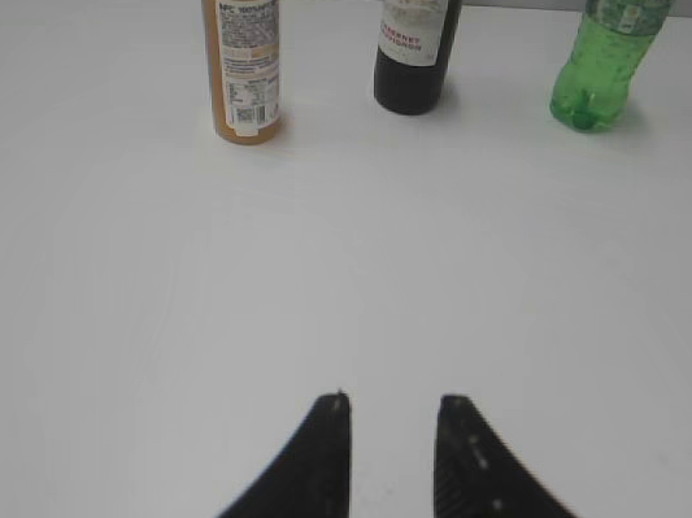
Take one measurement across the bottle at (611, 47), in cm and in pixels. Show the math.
Actual size ≈ 5.2 cm
Edge pixels: (579, 32), (641, 61)
Size in pixels = sqrt((641 - 579)^2 + (61 - 32)^2) = 68 px
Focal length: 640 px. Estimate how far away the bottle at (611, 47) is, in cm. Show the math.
Depth = focal length * actual size / size in pixels = 640 * 5.2 / 68 = 48.9 cm
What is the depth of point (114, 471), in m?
0.314
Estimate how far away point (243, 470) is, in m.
0.322
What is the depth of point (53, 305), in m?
0.370
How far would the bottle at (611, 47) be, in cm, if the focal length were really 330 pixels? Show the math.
Depth = focal length * actual size / size in pixels = 330 * 5.2 / 68 = 25.2 cm
